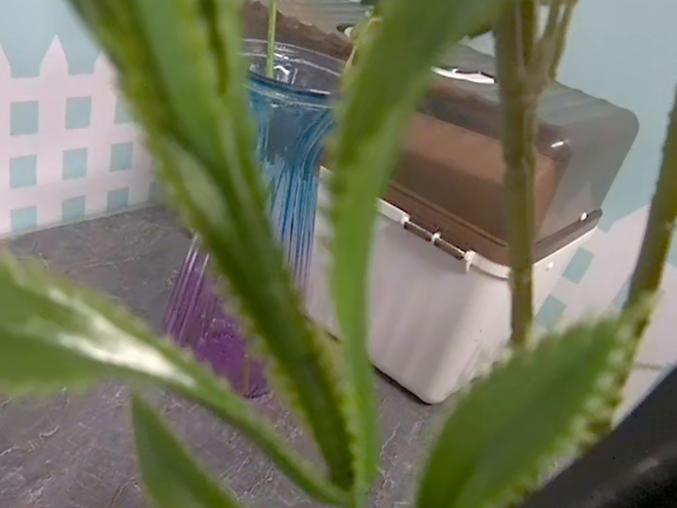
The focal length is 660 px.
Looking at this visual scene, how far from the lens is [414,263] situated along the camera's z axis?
1.743ft

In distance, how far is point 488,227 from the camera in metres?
0.511

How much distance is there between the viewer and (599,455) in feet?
0.303

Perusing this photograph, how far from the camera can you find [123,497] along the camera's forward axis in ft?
1.233

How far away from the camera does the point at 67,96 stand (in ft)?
2.046

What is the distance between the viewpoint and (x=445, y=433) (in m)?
0.082

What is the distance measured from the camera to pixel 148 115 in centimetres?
5.9
